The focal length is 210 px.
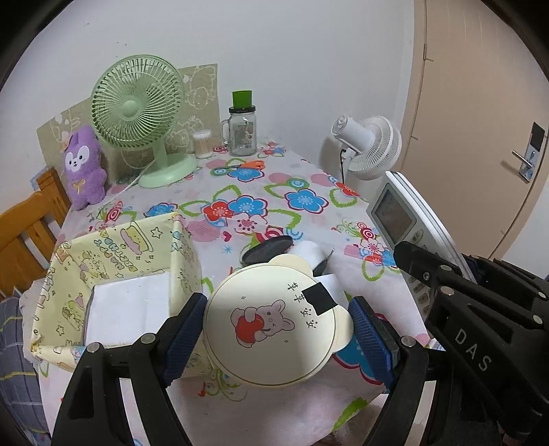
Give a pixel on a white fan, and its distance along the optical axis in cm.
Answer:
(371, 148), 69.4 cm

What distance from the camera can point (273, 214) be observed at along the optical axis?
365 millimetres

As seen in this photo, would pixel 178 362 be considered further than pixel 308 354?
No

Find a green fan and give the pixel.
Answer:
(137,113)

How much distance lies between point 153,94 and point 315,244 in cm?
39.7

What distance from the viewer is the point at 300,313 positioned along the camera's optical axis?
10.8 centimetres

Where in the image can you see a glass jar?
(242, 130)

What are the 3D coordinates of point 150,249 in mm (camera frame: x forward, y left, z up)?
(225, 154, -12)

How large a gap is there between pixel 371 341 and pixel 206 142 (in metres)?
0.600

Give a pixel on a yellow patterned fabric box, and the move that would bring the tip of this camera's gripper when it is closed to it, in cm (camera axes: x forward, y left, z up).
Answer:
[113,271], offset (9.2, 22.2, -0.9)

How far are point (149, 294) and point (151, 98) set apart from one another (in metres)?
0.345

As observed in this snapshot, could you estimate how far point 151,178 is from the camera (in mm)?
438

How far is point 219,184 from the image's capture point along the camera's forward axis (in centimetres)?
44.1

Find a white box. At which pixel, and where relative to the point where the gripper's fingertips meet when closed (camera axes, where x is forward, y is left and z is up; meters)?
(127, 309), offset (0.085, 0.195, -0.057)

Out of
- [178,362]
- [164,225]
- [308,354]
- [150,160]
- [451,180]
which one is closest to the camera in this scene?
[178,362]

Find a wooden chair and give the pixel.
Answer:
(27, 226)

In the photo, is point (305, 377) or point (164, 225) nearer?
point (305, 377)

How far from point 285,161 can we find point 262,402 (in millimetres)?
522

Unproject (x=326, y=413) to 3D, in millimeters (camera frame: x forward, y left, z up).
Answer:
(152, -50, -173)

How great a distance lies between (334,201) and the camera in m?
0.401

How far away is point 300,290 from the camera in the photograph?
116 mm

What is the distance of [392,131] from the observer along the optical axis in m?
0.618

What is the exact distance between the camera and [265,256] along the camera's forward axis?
26.7 centimetres
